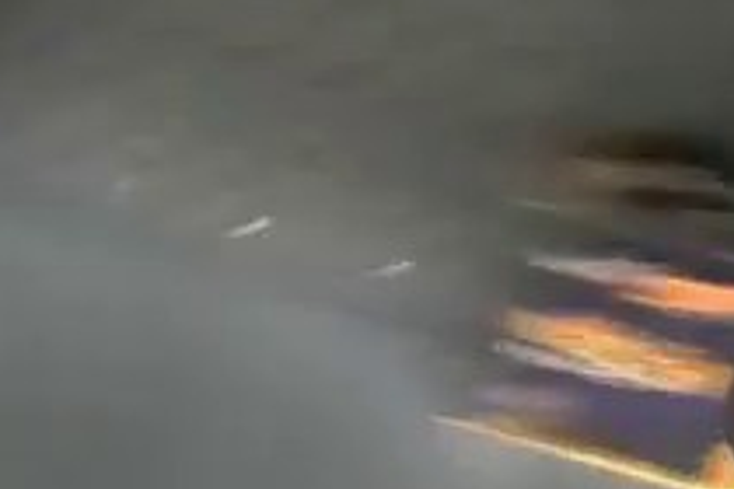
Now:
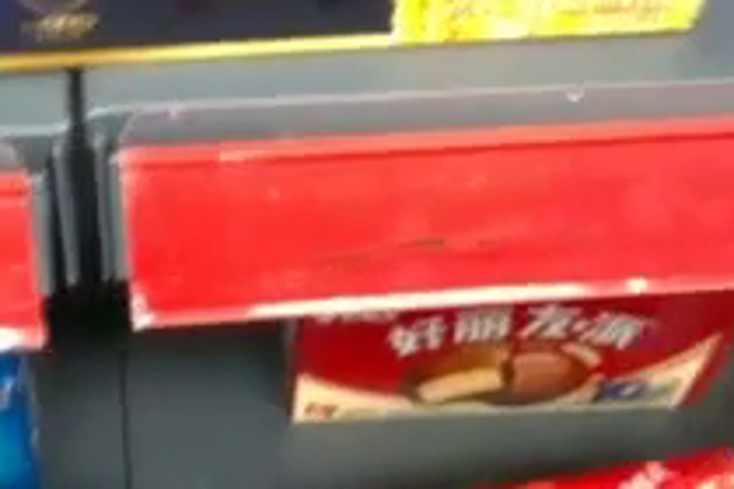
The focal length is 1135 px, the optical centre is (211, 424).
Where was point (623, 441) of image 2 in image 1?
out of view
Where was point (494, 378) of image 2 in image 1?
out of view
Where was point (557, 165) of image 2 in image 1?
out of view
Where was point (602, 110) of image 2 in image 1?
out of view
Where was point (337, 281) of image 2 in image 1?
out of view
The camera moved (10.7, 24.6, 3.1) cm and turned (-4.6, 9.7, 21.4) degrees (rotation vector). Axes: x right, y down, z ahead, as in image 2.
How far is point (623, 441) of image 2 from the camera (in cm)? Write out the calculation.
In image 1: out of view, so can't triangulate
Depth ≈ 65.1 cm
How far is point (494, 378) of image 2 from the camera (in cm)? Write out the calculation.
In image 1: out of view, so can't triangulate
Depth ≈ 63.7 cm
